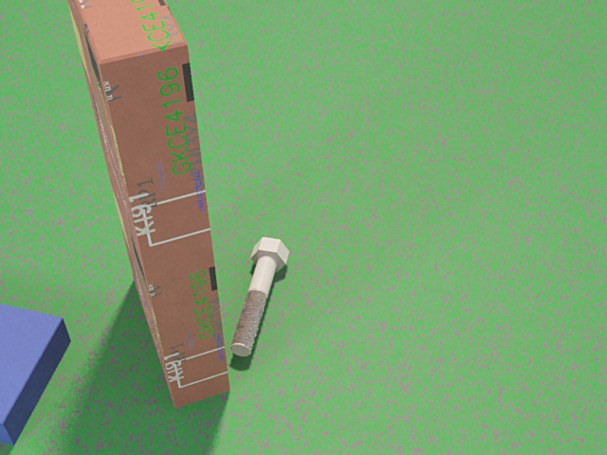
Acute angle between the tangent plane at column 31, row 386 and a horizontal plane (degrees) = 90 deg
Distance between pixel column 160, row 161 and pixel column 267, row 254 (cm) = 15.4 cm
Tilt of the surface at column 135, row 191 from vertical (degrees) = 0 deg
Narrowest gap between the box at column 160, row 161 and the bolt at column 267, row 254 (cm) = 0.6 cm
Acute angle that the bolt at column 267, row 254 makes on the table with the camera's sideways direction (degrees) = 78 deg
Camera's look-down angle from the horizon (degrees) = 48 deg
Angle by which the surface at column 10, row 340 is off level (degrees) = 0 deg
